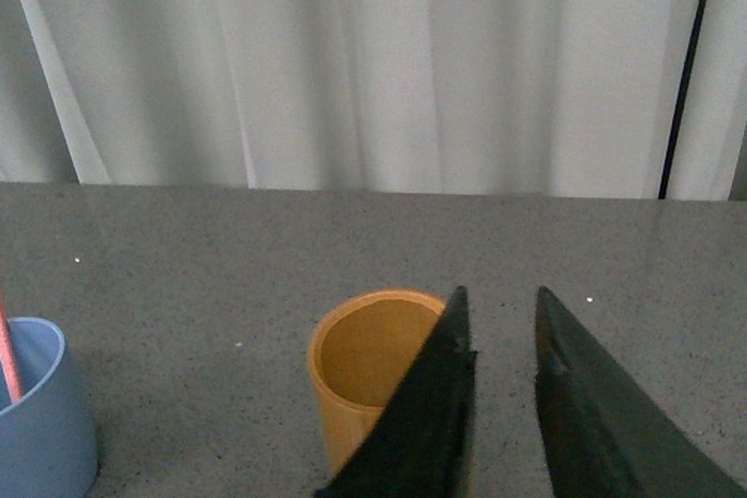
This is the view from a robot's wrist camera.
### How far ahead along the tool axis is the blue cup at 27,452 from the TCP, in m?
0.117 meters

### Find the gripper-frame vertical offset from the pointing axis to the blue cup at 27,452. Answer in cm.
21.5 centimeters down

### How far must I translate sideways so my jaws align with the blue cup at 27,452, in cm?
22.5 centimeters left

